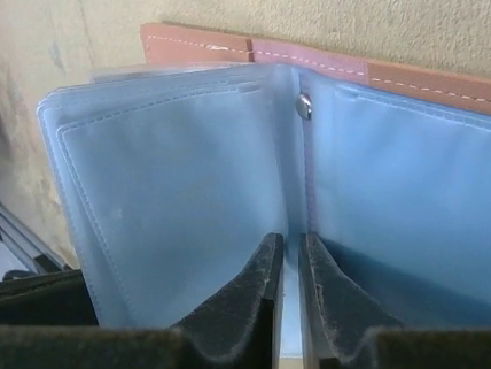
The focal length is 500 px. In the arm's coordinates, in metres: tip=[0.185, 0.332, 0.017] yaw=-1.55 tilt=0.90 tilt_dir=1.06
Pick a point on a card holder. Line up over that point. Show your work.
Card holder: pixel (427, 184)
Where the gripper would land: (311, 233)
Offset right in the image ≈ 0.043 m
Offset up in the image ≈ 0.035 m
Image right, in the arm's axes = (cos(yaw), sin(yaw)) = (cos(-1.55), sin(-1.55)) = (0.021, -1.000)
Image up, in the arm's axes = (-sin(yaw), cos(yaw)) = (1.000, 0.021)
Move = offset right * image right + offset up * image up = 0.043 * (0.021, -1.000) + 0.035 * (1.000, 0.021) = (0.036, -0.042) m
Goal = tip + move = (0.185, 0.332) + (0.036, -0.042) = (0.221, 0.290) m
Distance to move = sqrt(0.036^2 + (-0.042)^2) = 0.055 m
Lined up already (within 0.02 m)? 0.055 >= 0.02, so no
